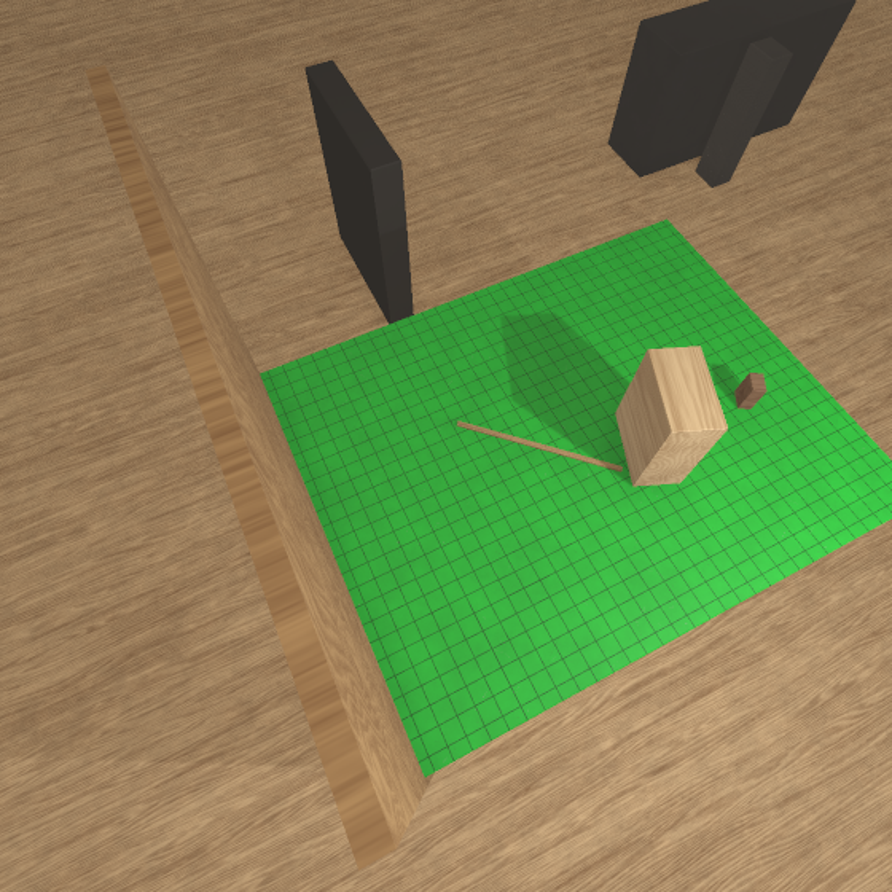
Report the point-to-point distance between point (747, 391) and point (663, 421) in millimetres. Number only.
277
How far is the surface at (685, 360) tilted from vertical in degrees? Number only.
90
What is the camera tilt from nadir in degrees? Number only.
27
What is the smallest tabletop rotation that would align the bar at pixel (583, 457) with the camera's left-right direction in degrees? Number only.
18
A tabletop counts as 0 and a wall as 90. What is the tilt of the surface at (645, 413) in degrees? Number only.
90
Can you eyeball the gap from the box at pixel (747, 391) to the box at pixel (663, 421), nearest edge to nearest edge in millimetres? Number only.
136
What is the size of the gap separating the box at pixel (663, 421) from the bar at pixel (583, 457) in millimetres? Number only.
10
